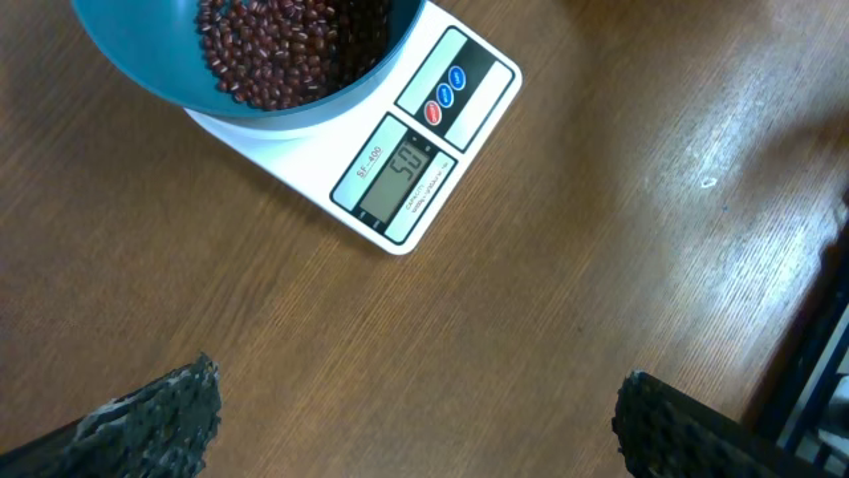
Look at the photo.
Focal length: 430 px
Question: The gripper tips — how far from the display at <402, 175>? Tell me briefly.
Answer: The distance separating the display at <402, 175> from the fingertips is 19.7 cm.

